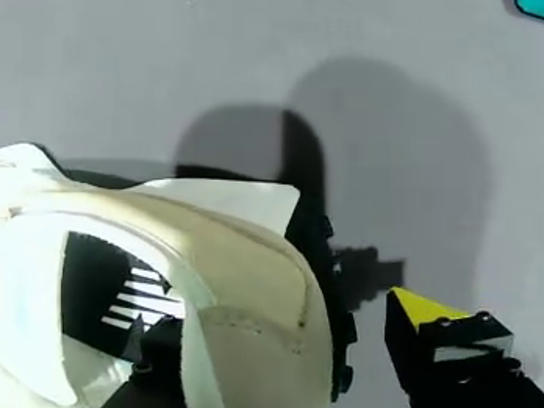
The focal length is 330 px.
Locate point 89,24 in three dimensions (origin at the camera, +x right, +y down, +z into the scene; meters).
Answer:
(-0.112, -0.099, 0.152)

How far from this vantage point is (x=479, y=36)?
0.140m

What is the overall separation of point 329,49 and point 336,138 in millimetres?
45

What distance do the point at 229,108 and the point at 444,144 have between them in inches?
4.28

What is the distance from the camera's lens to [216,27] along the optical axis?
149mm

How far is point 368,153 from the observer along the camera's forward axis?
0.152 m

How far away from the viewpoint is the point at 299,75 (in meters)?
0.149

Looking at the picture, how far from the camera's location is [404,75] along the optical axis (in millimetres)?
146

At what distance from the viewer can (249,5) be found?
0.482 feet

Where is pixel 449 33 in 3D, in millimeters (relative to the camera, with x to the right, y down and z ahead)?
(92, -91, 141)

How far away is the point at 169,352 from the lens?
0.246 feet

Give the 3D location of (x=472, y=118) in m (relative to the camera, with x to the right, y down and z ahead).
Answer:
(0.104, -0.044, 0.146)

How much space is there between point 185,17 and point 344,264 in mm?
150

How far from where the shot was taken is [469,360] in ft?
0.215

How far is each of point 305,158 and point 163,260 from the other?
0.314 feet

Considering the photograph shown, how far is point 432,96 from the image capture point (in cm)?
14.6

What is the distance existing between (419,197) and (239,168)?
0.089 metres

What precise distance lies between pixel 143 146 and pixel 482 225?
0.597 ft
